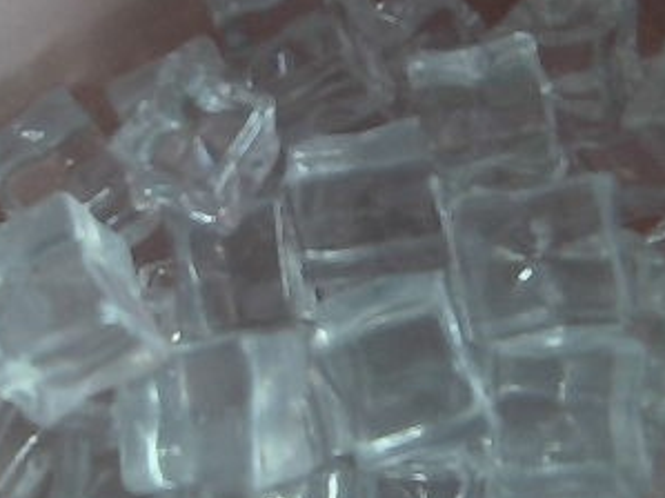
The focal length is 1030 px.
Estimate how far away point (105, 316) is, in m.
0.140
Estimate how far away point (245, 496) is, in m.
0.159
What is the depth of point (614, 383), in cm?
15.8
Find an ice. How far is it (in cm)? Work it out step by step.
Pixel: (47, 283)
Edge pixels: (6, 223), (91, 394)
Span in pixels = sqrt((91 - 6)^2 + (394 - 223)^2) = 191 px
True span: about 2.8 cm
Distance = focal length * true span / span in pixels = 1030 * 2.8 / 191 = 15.1 cm
